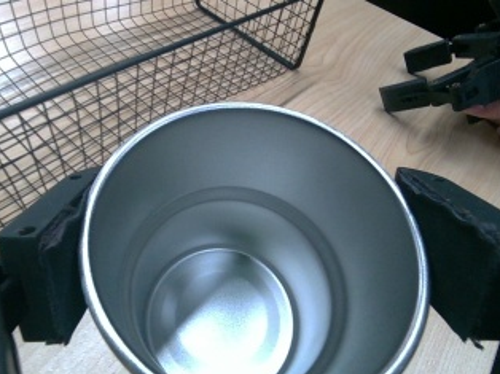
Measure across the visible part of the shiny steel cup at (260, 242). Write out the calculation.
Real span ~ 7.3 cm
Edges: (82, 242), (421, 242)
Span in pixels = 421 - 82 = 339 px
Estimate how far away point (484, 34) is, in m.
0.31
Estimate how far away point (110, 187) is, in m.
0.08
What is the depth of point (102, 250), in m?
0.08
